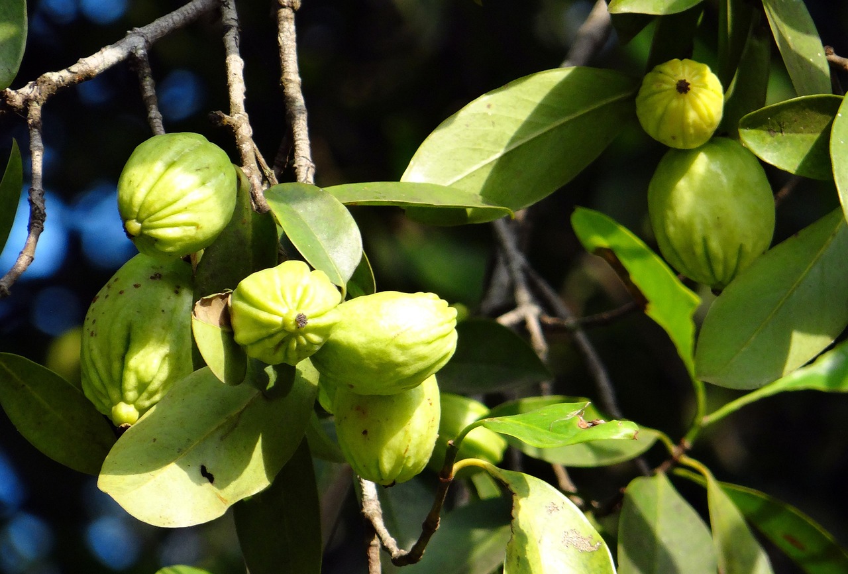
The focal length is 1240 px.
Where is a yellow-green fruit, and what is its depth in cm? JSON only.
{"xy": [136, 337], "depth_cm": 38.9}
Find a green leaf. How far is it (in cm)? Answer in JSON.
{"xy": [527, 135], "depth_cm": 47.9}
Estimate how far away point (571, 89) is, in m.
0.487
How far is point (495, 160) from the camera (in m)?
0.470
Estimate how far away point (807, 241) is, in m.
0.449
